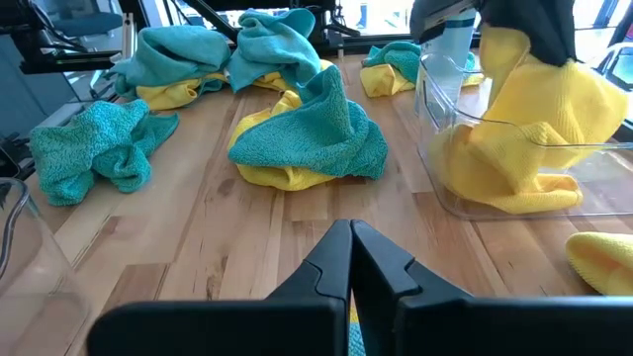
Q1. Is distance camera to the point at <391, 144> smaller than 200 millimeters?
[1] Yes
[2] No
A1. 2

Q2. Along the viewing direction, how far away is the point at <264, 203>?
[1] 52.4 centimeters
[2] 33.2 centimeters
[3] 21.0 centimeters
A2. 2

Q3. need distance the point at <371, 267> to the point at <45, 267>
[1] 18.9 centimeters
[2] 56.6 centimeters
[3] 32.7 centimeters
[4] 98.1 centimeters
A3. 3

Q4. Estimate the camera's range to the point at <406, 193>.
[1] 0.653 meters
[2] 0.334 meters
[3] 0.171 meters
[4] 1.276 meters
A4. 2

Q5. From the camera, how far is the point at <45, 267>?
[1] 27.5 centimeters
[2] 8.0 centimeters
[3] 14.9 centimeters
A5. 1

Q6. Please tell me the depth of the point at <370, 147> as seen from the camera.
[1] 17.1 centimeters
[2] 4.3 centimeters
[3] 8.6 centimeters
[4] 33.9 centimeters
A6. 4

